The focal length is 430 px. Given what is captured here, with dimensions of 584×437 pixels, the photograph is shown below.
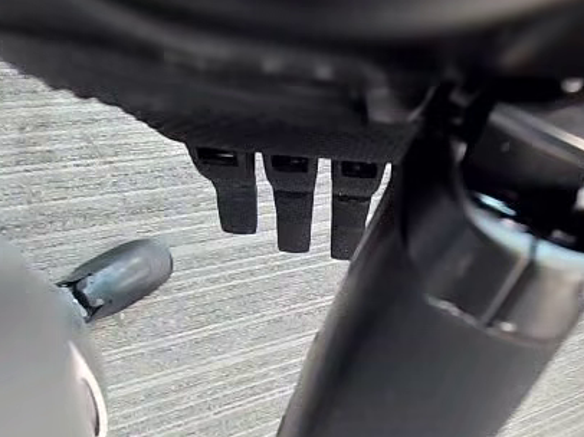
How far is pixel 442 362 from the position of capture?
5.8 centimetres

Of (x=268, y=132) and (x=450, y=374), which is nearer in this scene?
(x=450, y=374)

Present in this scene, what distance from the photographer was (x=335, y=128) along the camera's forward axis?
7.1 cm

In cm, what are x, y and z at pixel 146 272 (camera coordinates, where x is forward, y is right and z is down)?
(57.9, -17.7, 6.9)

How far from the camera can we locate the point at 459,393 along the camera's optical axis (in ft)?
0.192

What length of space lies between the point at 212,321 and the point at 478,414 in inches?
23.24

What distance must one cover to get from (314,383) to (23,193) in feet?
2.038

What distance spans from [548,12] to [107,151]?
24.96 inches

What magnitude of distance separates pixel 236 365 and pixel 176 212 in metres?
0.228

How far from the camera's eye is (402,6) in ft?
0.153

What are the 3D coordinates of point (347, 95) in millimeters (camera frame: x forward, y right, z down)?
(58, 7, -16)

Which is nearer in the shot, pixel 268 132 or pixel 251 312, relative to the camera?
pixel 268 132

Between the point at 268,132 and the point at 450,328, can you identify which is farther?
the point at 268,132

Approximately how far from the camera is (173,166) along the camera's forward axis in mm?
632

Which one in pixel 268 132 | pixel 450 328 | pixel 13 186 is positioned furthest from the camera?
pixel 13 186

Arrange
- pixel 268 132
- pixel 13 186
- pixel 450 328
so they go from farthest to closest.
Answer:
1. pixel 13 186
2. pixel 268 132
3. pixel 450 328

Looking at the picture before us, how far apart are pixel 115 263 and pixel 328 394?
21.48 inches

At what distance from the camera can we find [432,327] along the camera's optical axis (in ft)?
0.187

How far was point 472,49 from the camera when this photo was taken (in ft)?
0.160

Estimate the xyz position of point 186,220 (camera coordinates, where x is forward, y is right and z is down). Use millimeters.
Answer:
(628, -139, 5)

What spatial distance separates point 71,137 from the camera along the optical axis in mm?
616

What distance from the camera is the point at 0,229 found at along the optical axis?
59.2 centimetres

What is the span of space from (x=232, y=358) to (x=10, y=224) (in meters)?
0.312
